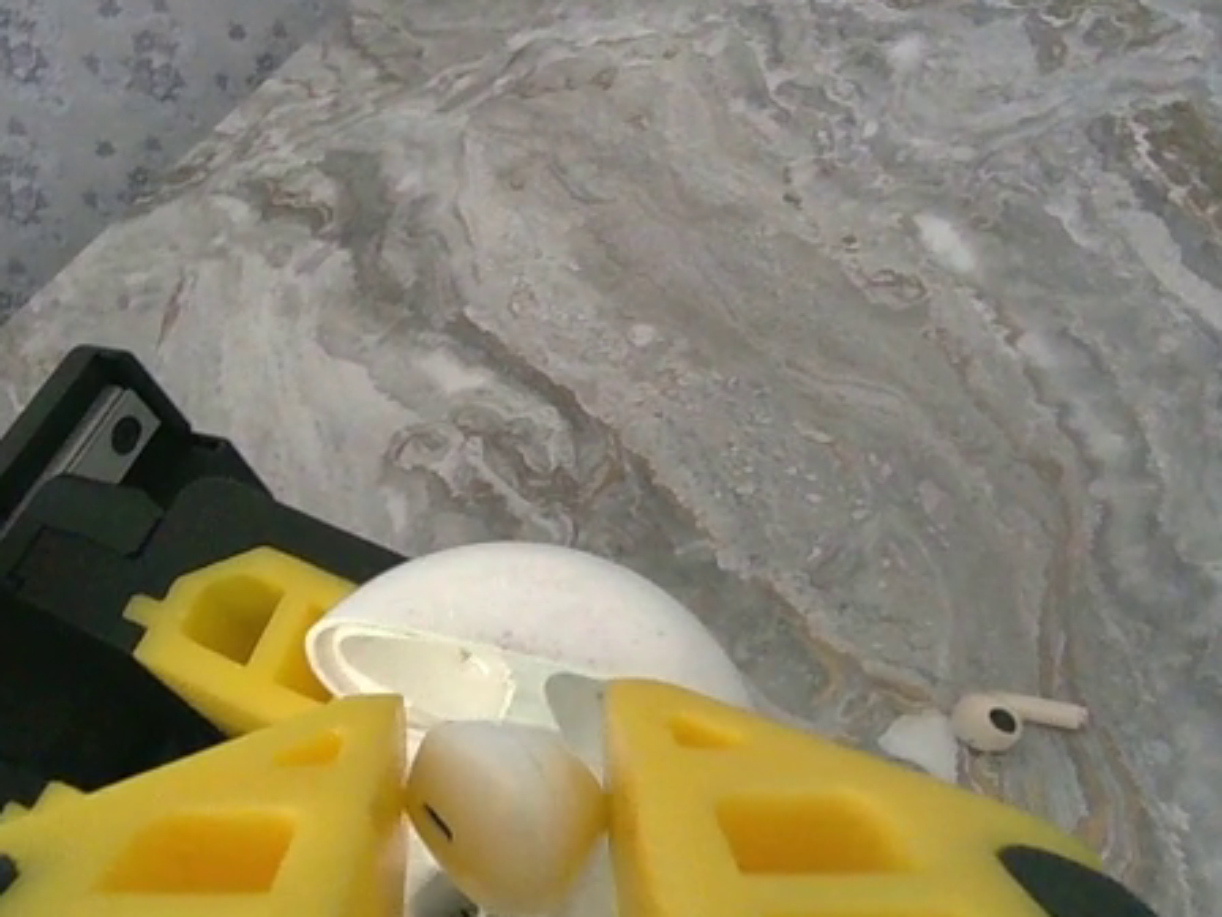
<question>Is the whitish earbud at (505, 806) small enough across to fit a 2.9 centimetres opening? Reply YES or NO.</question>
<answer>YES</answer>
